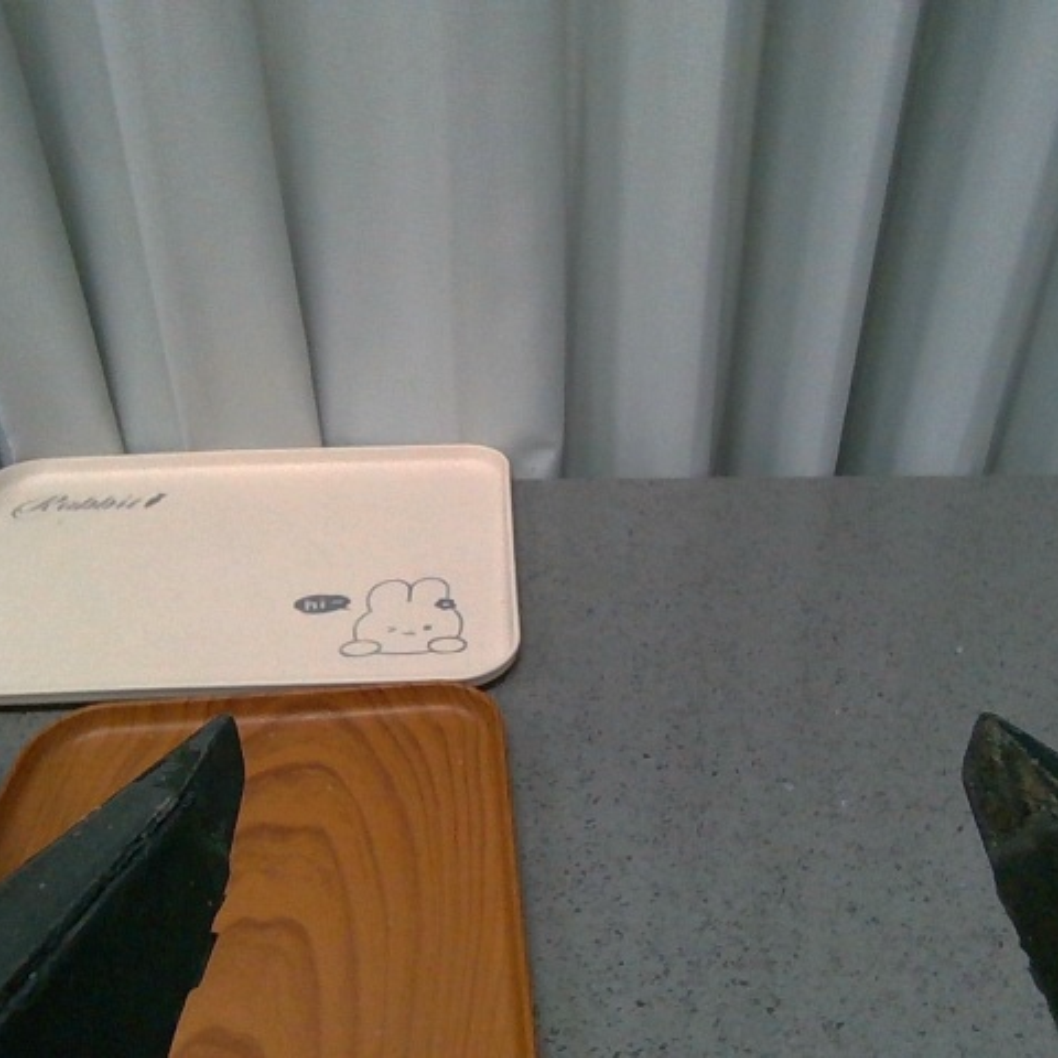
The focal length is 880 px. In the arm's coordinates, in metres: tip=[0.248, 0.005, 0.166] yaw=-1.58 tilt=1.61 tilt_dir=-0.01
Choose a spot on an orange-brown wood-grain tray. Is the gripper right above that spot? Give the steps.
Orange-brown wood-grain tray: pixel (369, 926)
Where the gripper would land: below the image
Error right in the image ≈ -0.071 m
Error up in the image ≈ 0.144 m
Image right, in the arm's axes = (cos(yaw), sin(yaw)) = (cos(-1.58), sin(-1.58)) = (-0.009, -1.000)
Image up, in the arm's axes = (-sin(yaw), cos(yaw)) = (1.000, -0.009)
Move = error right × image right + error up × image up = -0.071 × (-0.009, -1.000) + 0.144 × (1.000, -0.009) = (0.145, 0.070) m
New position = tip + move = (0.248, 0.005) + (0.145, 0.070) = (0.393, 0.075) m
Distance to move = √(0.145² + 0.070²) = 0.161 m
Lined up (within 0.02 m)? 0.161 ≥ 0.02, so no
